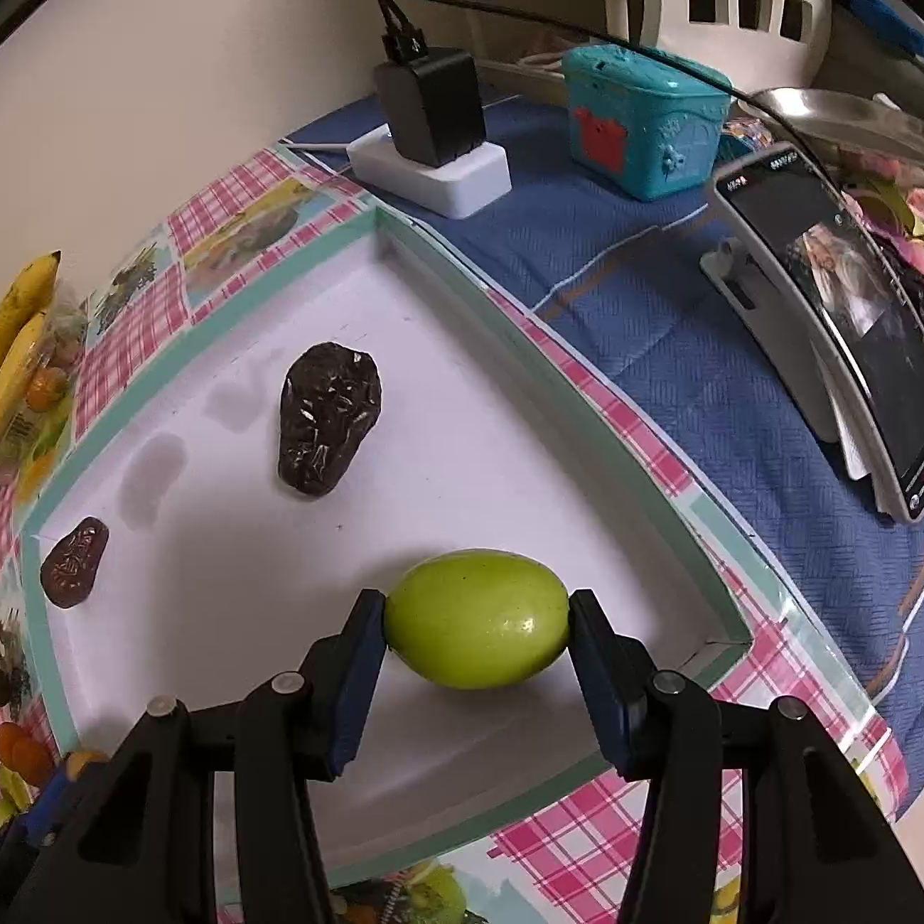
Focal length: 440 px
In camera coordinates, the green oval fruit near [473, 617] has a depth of 10 cm.
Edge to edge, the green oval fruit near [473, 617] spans 5 cm.
